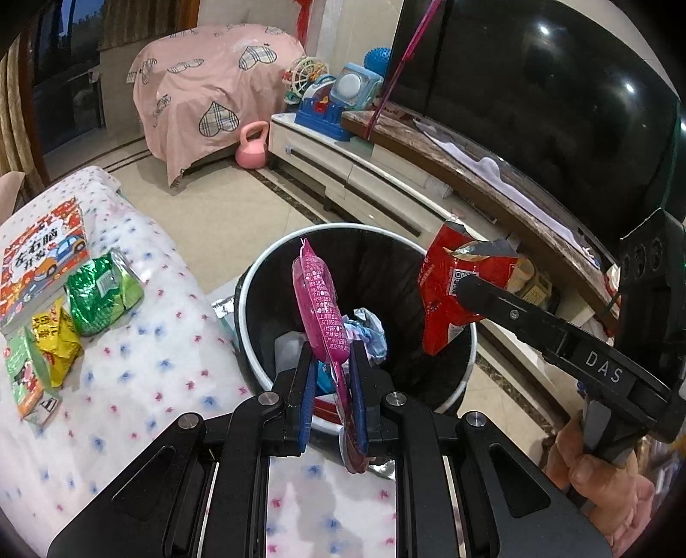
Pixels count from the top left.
From the viewpoint, the green wrapper @ [102, 292] is farther than the red bag @ [446, 292] by approximately 3.5 centimetres.
As far as I can tell, the pink kettlebell @ [253, 148] is 123.7 centimetres from the camera.
The black trash bin @ [253, 274] and the TV cabinet @ [365, 171] differ in depth, and the closer of them is the black trash bin.
The pink wrapper @ [319, 300] is at a depth of 11.6 centimetres.
